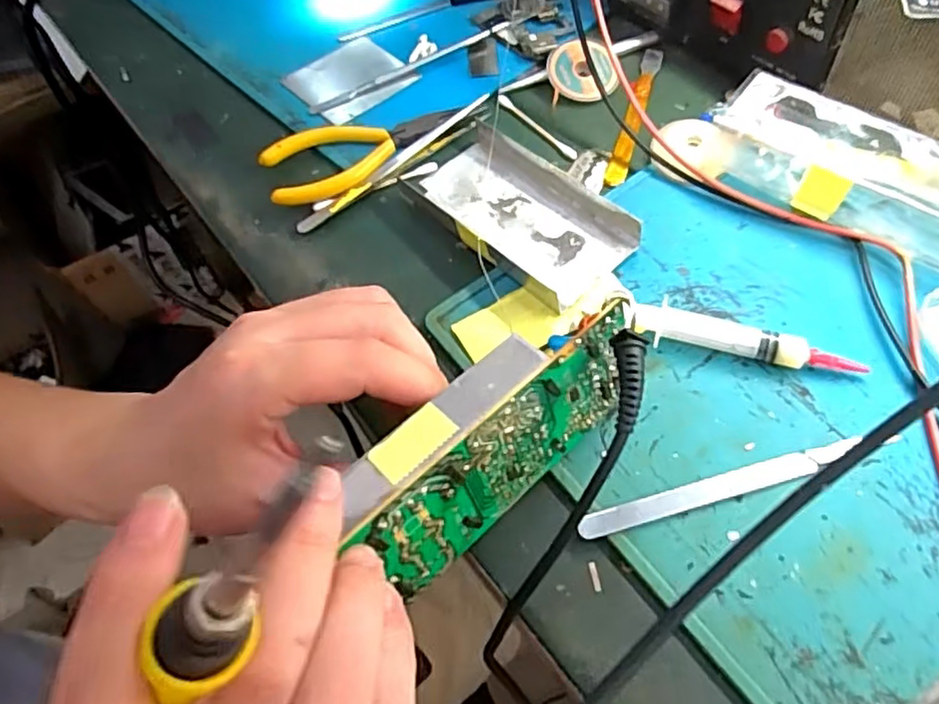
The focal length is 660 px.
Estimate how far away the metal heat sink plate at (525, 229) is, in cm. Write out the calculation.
Endpoints: (459, 151), (612, 277)
Actual span ≈ 10.4 cm
Span in the image = √((612 − 459)² + (277 − 151)²) = 198 px
Depth = focal length × actual span / span in the image = 660 × 10.4 / 198 = 34.7 cm
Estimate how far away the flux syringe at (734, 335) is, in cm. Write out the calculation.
Endpoints: (626, 316), (870, 370)
Actual span ≈ 11.1 cm
Span in the image = √((870 − 626)² + (370 − 316)²) = 250 px
Depth = focal length × actual span / span in the image = 660 × 11.1 / 250 = 29.3 cm
